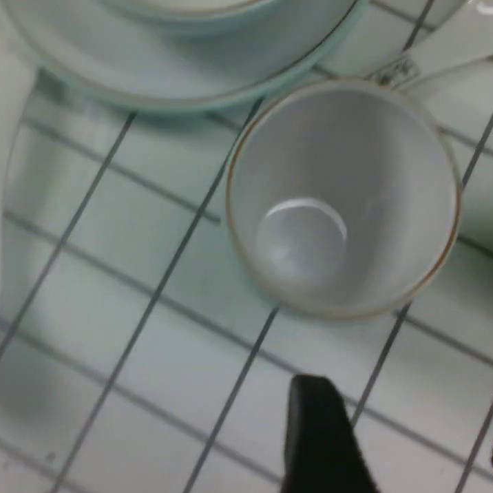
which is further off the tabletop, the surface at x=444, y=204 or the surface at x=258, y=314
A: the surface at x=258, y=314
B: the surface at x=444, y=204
B
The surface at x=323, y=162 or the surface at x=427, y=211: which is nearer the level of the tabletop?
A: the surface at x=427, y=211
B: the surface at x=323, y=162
B
